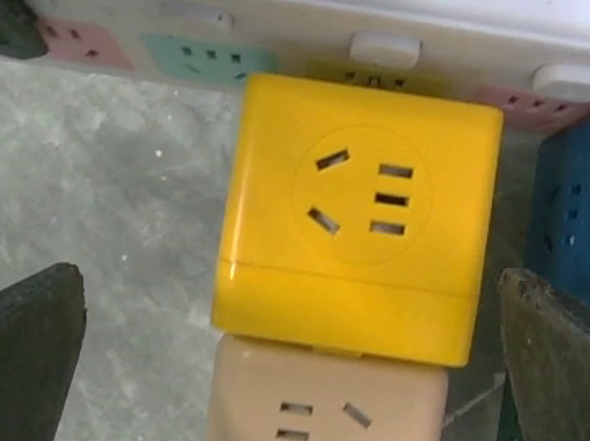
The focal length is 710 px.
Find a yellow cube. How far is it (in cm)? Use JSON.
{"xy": [362, 182], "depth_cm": 15.7}
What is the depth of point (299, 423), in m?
0.166
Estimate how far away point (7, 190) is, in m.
0.312
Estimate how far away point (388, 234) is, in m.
0.157
